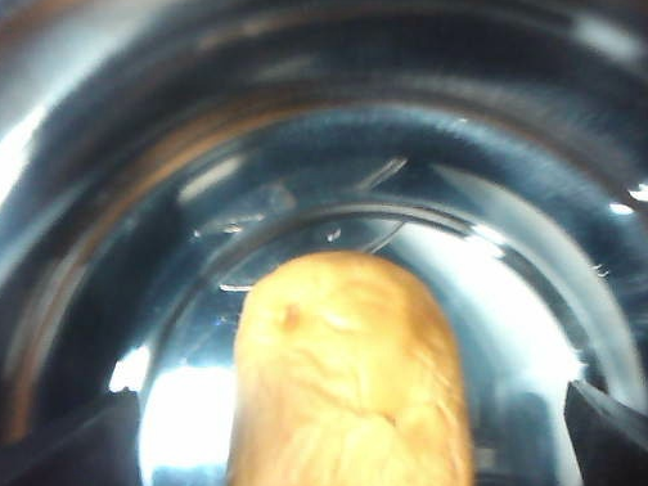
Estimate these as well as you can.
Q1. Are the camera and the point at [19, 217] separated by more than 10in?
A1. no

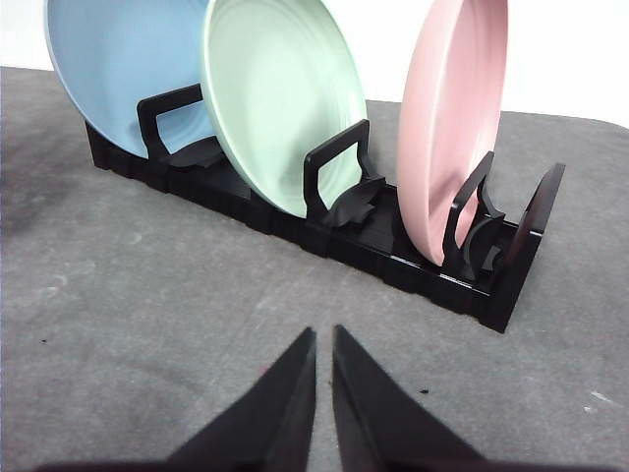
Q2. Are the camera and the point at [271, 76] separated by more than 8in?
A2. yes

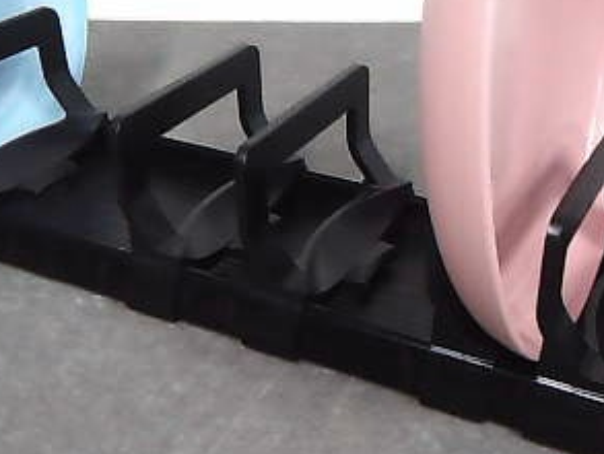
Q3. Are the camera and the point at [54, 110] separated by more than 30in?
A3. no

